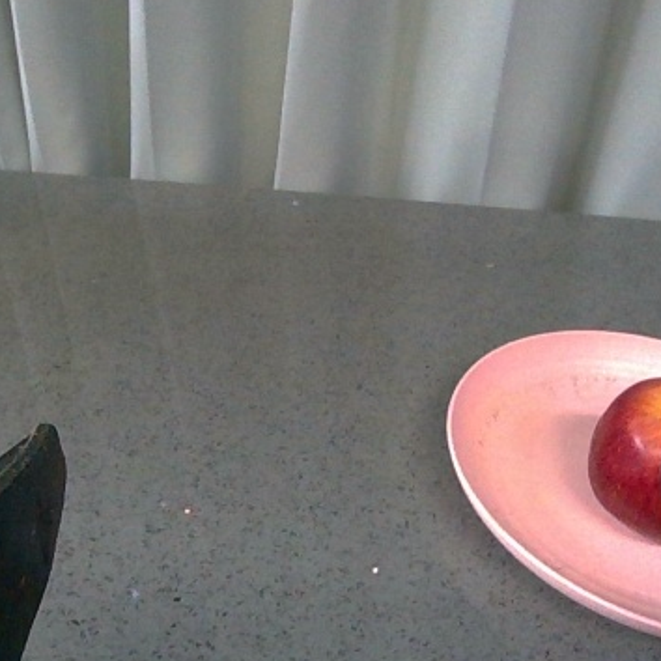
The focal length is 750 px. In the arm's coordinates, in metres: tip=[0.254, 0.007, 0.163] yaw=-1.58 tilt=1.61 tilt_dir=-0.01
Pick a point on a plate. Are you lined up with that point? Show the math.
Plate: at (523, 411)
Going straight down, the gripper lands: below the image
Offset right in the image ≈ 0.146 m
Offset up in the image ≈ 0.301 m
Image right, in the arm's axes = (cos(yaw), sin(yaw)) = (cos(-1.58), sin(-1.58)) = (-0.009, -1.000)
Image up, in the arm's axes = (-sin(yaw), cos(yaw)) = (1.000, -0.009)
Move = offset right * image right + offset up * image up = 0.146 * (-0.009, -1.000) + 0.301 * (1.000, -0.009) = (0.300, -0.149) m
New position = tip + move = (0.254, 0.007) + (0.300, -0.149) = (0.554, -0.142) m
Distance to move = sqrt(0.300^2 + (-0.149)^2) = 0.335 m
Lined up (within 0.02 m)? 0.335 >= 0.02, so no
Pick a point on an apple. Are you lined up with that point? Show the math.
Apple: at (660, 409)
Going straight down, the gripper lands: below the image
Offset right in the image ≈ 0.181 m
Offset up in the image ≈ 0.221 m
Image right, in the arm's axes = (cos(yaw), sin(yaw)) = (cos(-1.58), sin(-1.58)) = (-0.009, -1.000)
Image up, in the arm's axes = (-sin(yaw), cos(yaw)) = (1.000, -0.009)
Move = offset right * image right + offset up * image up = 0.181 * (-0.009, -1.000) + 0.221 * (1.000, -0.009) = (0.219, -0.183) m
New position = tip + move = (0.254, 0.007) + (0.219, -0.183) = (0.473, -0.176) m
Distance to move = sqrt(0.219^2 + (-0.183)^2) = 0.285 m
Lined up (within 0.02 m)? 0.285 >= 0.02, so no
